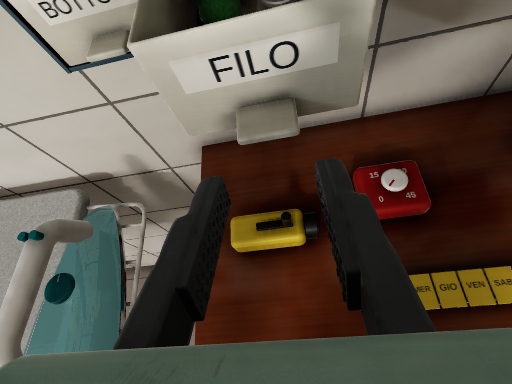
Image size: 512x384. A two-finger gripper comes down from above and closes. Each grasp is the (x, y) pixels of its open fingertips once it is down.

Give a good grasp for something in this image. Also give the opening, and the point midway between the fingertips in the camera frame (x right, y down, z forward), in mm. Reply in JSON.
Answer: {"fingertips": [[265, 208], [273, 257]], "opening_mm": 79, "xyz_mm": [20, 60, 415]}

